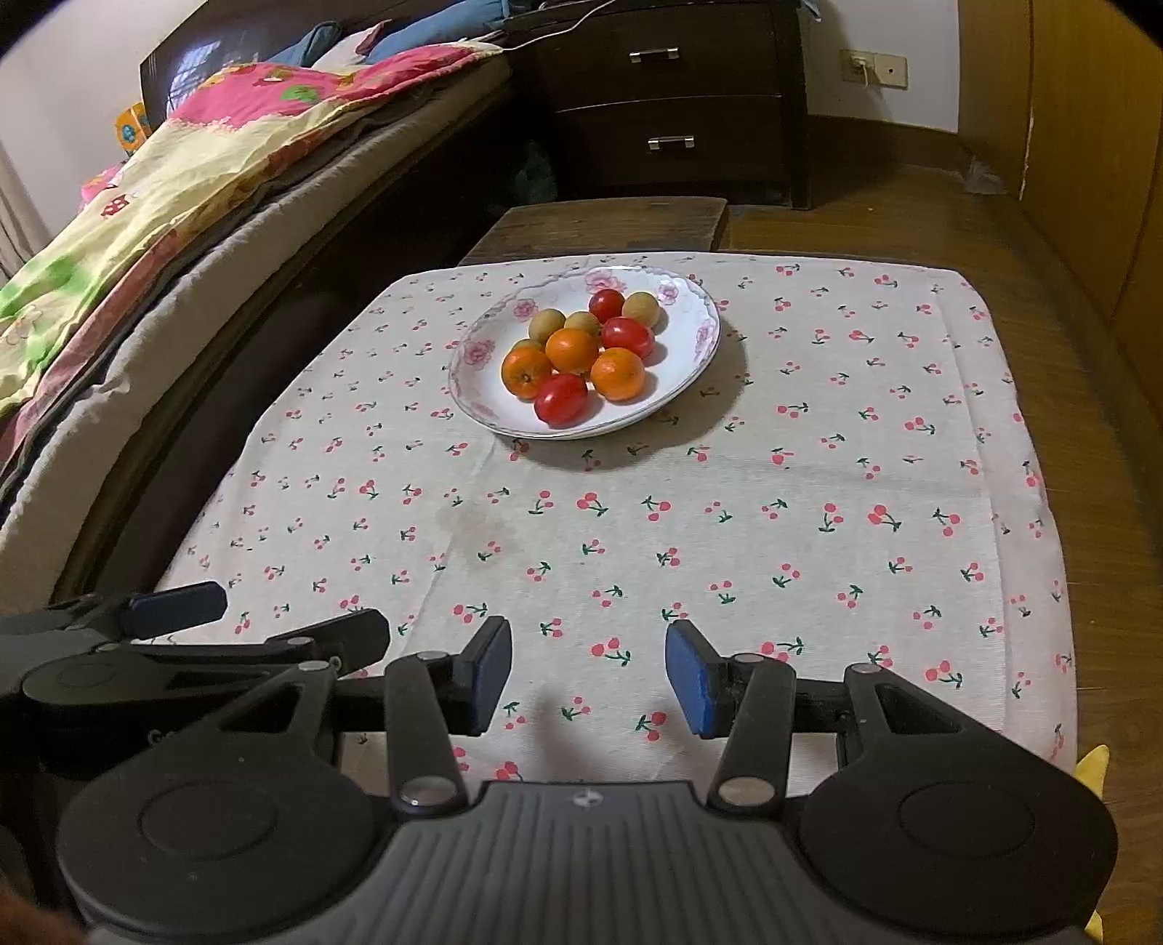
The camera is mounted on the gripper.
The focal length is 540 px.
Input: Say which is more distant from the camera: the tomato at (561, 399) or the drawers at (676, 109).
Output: The drawers
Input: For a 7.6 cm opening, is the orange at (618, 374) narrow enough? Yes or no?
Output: Yes
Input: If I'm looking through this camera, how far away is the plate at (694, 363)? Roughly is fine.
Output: 33 cm
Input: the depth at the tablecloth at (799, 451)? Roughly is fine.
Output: 29 cm
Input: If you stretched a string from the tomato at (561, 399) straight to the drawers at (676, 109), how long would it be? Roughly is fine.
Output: 89 cm
